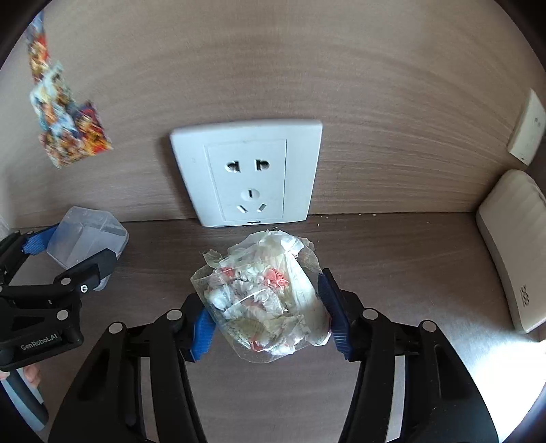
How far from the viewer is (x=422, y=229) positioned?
161 mm

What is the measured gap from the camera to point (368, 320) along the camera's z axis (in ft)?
0.238

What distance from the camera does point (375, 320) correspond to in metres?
0.072

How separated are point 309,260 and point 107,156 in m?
0.152

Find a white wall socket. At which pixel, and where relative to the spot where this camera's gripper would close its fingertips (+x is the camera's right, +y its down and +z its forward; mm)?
(246, 170), offset (-17, -68, -9)

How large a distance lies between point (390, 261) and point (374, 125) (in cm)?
10.1

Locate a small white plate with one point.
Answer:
(527, 131)

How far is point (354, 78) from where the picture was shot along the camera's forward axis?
0.274 ft

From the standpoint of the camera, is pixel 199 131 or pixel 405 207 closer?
pixel 199 131

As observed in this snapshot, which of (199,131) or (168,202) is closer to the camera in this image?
(199,131)

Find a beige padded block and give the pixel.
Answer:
(512, 252)

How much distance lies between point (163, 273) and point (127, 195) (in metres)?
0.072

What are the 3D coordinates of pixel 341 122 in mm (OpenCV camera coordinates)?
(40, -58, 105)

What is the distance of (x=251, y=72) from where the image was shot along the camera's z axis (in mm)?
82

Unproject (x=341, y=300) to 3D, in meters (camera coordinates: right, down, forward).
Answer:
(0.031, 0.035, 0.087)

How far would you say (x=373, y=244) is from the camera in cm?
15.3

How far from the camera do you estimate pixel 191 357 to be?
0.065 meters

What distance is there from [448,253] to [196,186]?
221 mm

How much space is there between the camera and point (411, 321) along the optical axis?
0.112 meters

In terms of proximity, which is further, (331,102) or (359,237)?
(359,237)
